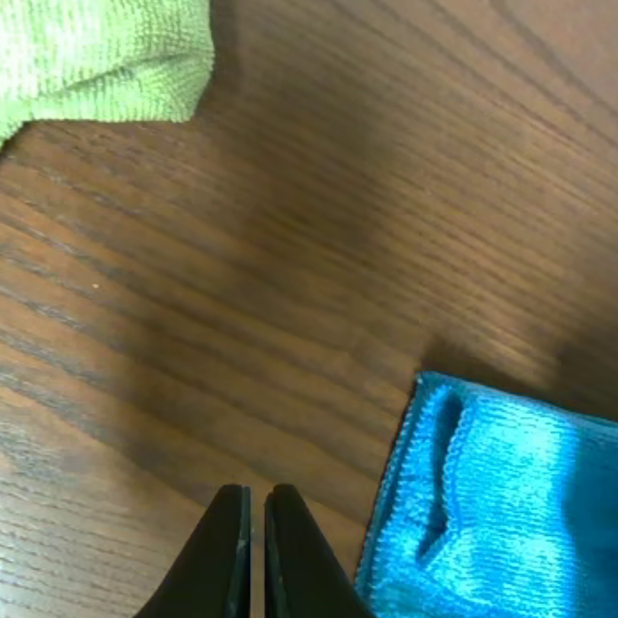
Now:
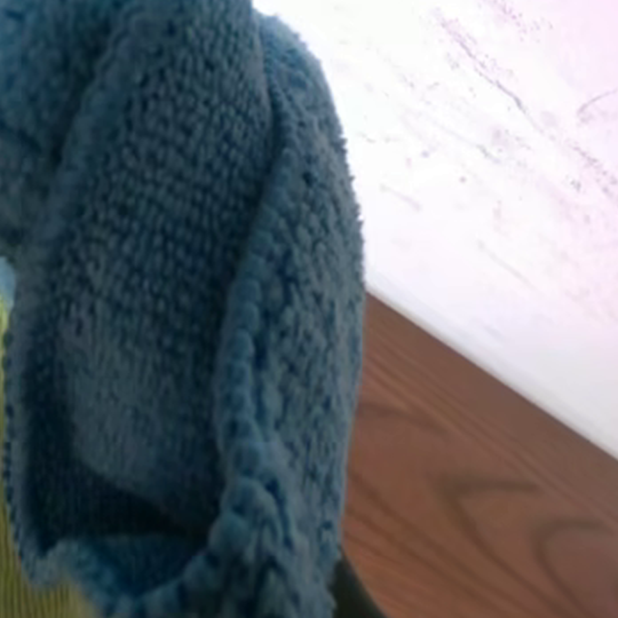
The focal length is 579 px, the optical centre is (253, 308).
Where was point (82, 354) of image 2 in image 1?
moved
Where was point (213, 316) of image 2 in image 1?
moved
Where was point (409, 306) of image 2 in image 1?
out of view
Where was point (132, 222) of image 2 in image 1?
moved
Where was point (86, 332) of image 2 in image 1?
moved
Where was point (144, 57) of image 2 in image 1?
moved
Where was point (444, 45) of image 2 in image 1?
out of view
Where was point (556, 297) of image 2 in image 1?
out of view
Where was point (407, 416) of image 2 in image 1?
out of view
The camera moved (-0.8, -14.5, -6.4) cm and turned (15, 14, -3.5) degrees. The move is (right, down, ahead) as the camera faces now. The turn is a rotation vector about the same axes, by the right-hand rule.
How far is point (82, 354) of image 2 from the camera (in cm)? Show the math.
Same point in image 1: it moved, so can't triangulate
Depth by eye ≈ 8.5 cm
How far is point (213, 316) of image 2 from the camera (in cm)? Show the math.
Same point in image 1: it moved, so can't triangulate
Depth by eye ≈ 8.2 cm
